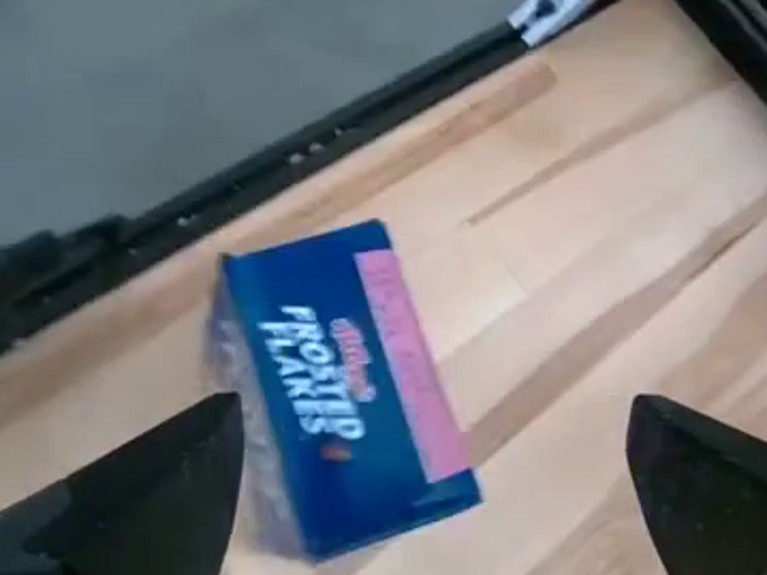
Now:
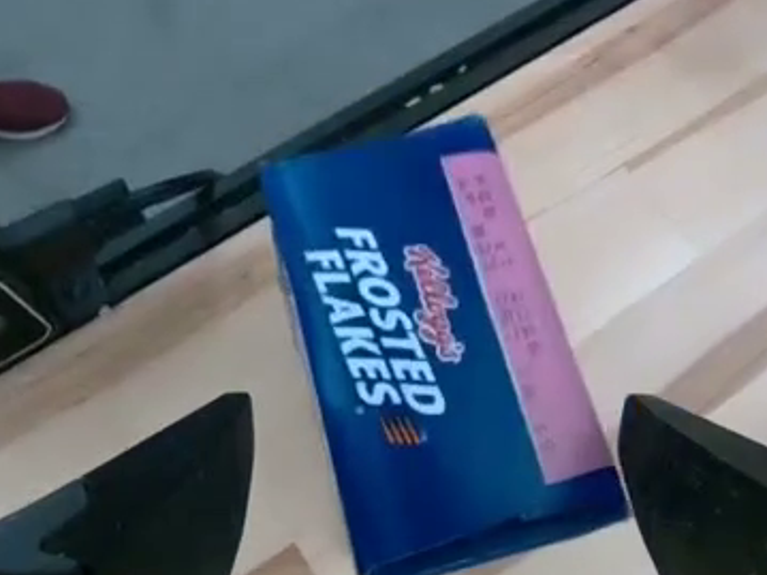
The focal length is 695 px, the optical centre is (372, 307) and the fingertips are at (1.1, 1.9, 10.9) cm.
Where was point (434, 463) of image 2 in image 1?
[355, 472]
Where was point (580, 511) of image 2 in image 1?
[450, 499]
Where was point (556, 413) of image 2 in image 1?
[434, 433]
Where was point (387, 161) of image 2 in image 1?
[317, 256]
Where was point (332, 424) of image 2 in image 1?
[283, 448]
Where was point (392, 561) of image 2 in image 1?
[328, 543]
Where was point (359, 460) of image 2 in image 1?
[303, 473]
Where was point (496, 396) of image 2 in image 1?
[395, 423]
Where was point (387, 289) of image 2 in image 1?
[321, 351]
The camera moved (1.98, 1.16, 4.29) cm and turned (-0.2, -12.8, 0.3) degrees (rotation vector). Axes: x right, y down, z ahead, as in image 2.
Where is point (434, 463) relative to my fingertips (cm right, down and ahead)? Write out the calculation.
In image 1: (355, 472)
Lens distortion: small
With the camera's turn undone = (355, 472) rotated by (0.2, 12.8, -0.3) degrees = (513, 472)
Disparity in x = 513 - 434 = 79 px
Pixels from centre = 513 - 372 = 141 px
Depth = (focal length * move right - pixels from centre * move ahead) / disparity = (695 * 1.98 - 141 * 4.29) / 79 = (1376.1 - 604.89) / 79 = 771.21 / 79 = 9.8 cm
Right of the camera = (x - centre x) * depth / focal length = (434 - 372) * 9.8 / 695 = 0.9 cm
Down from the camera = (y - centre y) * depth / focal length = (463 - 307) * 9.8 / 695 = 2.2 cm
From the fingertips = (right, down, depth) - fingertips = (0.9, 2.2, 9.8) - (1.1, 1.9, 10.9) = (-0.2, 0.3, -1.1) cm
Would the fingertips close on that exact spot? yes
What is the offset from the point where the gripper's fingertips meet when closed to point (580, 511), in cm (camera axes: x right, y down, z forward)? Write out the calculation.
In image 1: (450, 499)
Lens distortion: small
With the camera's turn undone = (450, 499) rotated by (0.2, 12.8, -0.3) degrees = (615, 506)
Disparity in x = 615 - 580 = 35 px
Pixels from centre = 615 - 372 = 243 px
Depth = (focal length * move right - pixels from centre * move ahead) / disparity = (695 * 1.98 - 243 * 4.29) / 35 = (1376.1 - 1042.47) / 35 = 333.63 / 35 = 9.5 cm
Right of the camera = (x - centre x) * depth / focal length = (580 - 372) * 9.5 / 695 = 2.8 cm
Down from the camera = (y - centre y) * depth / focal length = (511 - 307) * 9.5 / 695 = 2.8 cm
From the fingertips = (right, down, depth) - fingertips = (2.8, 2.8, 9.5) - (1.1, 1.9, 10.9) = (1.7, 0.9, -1.4) cm
Would the fingertips close on that exact spot? yes
